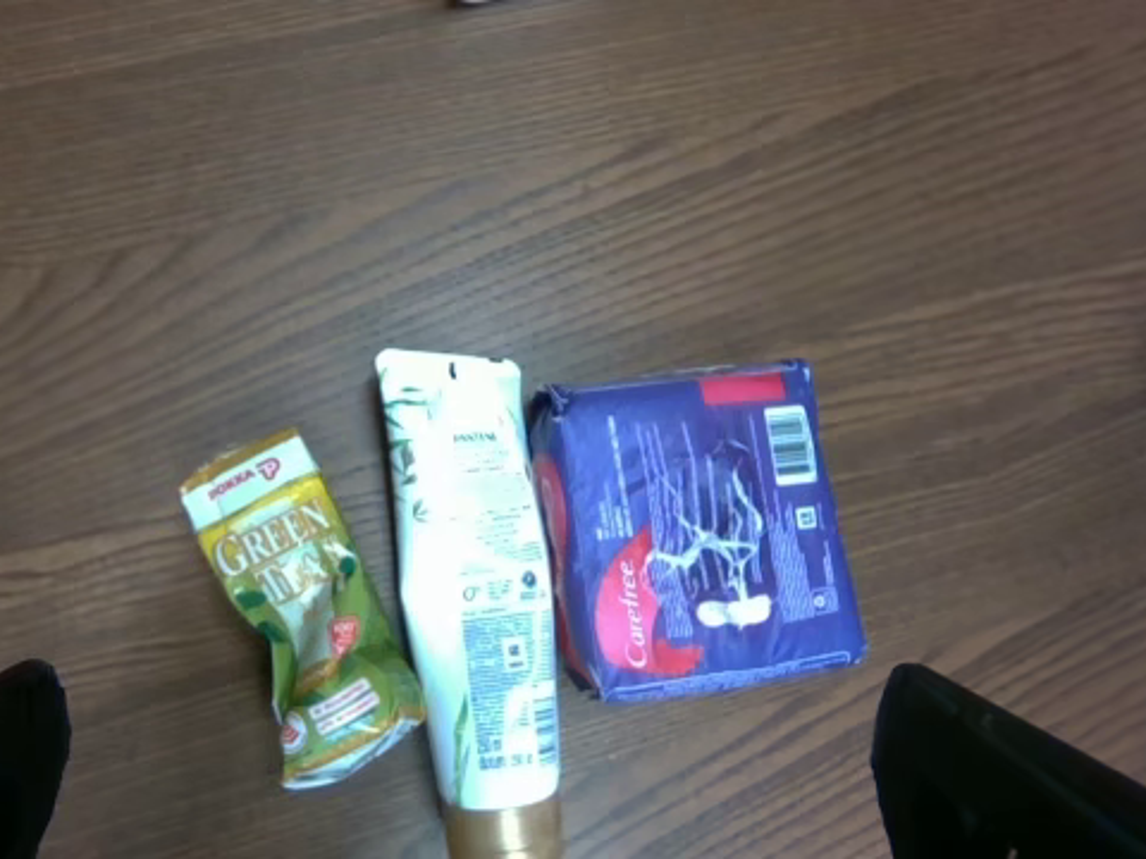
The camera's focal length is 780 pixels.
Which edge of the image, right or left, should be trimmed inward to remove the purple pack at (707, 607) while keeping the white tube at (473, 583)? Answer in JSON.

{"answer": "right"}

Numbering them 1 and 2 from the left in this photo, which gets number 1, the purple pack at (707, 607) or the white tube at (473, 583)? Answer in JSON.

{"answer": "the white tube"}

